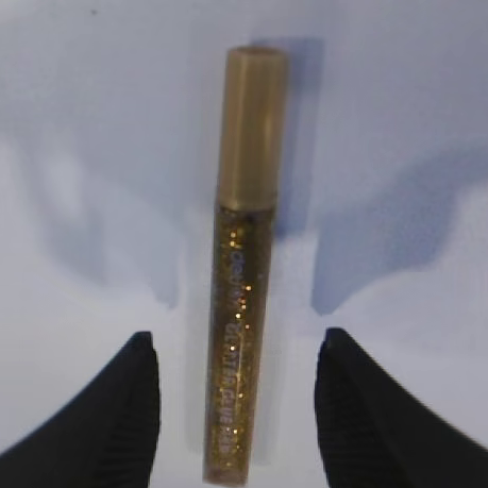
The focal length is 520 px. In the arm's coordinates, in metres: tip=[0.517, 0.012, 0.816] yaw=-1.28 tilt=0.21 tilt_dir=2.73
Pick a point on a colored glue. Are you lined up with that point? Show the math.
Colored glue: at (239, 267)
Where the gripper would land: (238, 322)
Gap right in the picture ~ 0.000 m
Gap up in the picture ~ 0.016 m
Picture right, in the arm's axes = (cos(yaw), sin(yaw)) = (cos(-1.28), sin(-1.28)) = (0.287, -0.958)
Picture up, in the arm's axes = (-sin(yaw), cos(yaw)) = (0.958, 0.287)
Move = gap right * picture right + gap up * picture up = 0.000 * (0.287, -0.958) + 0.016 * (0.958, 0.287) = (0.015, 0.005) m
Goal = tip + move = (0.517, 0.012) + (0.015, 0.005) = (0.532, 0.017) m
Length of the move = sqrt(0.015**2 + 0.005**2) = 0.016 m
Lined up (within 0.02 m)? 0.016 < 0.02, so yes
